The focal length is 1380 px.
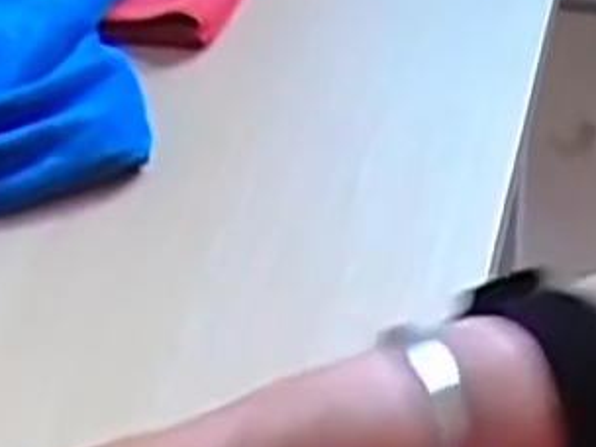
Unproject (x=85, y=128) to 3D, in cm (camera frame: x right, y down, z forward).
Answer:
(-10.0, -4.5, 65.1)

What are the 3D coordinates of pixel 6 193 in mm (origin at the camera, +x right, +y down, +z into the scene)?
(-135, -14, 643)

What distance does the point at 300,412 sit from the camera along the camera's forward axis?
0.924 feet

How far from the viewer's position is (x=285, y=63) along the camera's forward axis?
0.808m

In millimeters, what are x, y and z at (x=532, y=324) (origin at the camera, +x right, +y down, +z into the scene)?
(52, 23, 306)

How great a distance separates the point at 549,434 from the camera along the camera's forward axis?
0.289 m

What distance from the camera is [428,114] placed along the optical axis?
1.175 meters

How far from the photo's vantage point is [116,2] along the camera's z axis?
2.514 ft

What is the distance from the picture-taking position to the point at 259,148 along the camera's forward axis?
788 mm

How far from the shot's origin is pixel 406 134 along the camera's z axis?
44.89 inches

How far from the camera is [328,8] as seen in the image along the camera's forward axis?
0.843 meters

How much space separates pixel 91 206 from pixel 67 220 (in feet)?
0.042

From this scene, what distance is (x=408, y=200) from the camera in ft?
3.899

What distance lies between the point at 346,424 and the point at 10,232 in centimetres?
39.2
